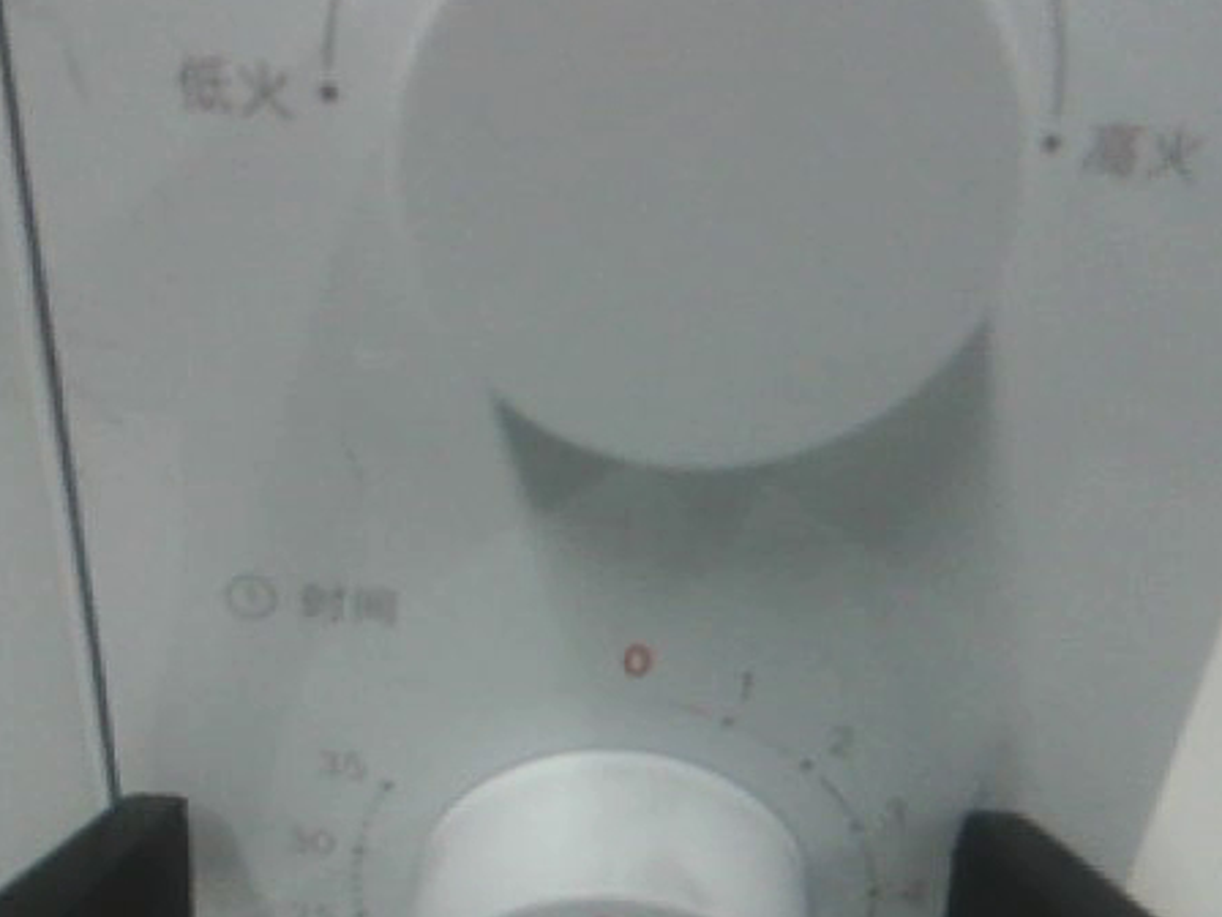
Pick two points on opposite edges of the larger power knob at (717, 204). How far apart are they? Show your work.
Actual size ~ 3.5 cm
Edge pixels: (402, 204), (1018, 204)
Size in pixels = 1018 - 402 = 616 px
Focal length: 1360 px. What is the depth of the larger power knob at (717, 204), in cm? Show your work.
Distance = focal length * actual size / size in pixels = 1360 * 3.5 / 616 = 7.7 cm
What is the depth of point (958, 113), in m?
0.074
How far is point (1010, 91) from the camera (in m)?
0.074
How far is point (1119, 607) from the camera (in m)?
0.110
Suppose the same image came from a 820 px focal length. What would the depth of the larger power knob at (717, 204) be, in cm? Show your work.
Distance = focal length * actual size / size in pixels = 820 * 3.5 / 616 = 4.7 cm
